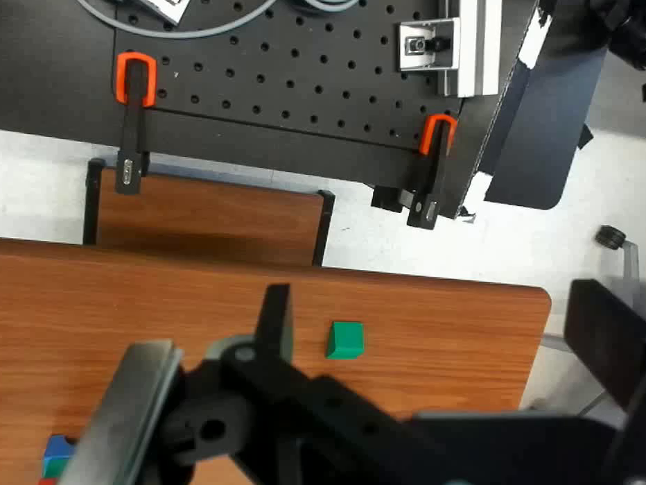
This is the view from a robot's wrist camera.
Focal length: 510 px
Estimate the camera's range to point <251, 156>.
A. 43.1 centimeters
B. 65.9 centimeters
A. 43.1 centimeters
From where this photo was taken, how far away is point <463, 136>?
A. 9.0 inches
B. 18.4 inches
B. 18.4 inches
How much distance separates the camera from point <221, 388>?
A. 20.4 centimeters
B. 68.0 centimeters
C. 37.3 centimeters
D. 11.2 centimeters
D. 11.2 centimeters
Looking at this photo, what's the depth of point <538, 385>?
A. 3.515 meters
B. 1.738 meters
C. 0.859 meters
B. 1.738 meters
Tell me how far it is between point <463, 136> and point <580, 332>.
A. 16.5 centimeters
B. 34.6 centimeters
B. 34.6 centimeters
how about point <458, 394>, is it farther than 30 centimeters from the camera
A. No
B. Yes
B. Yes
